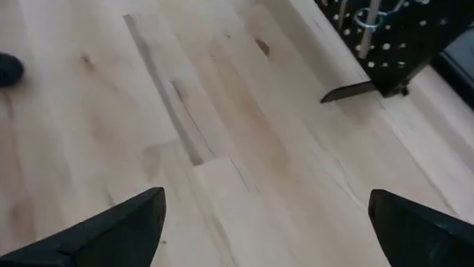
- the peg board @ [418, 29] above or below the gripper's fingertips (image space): above
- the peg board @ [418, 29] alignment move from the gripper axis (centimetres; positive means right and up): (14.7, 6.8)
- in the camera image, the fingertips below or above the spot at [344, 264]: above
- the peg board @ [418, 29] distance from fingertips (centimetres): 24.0
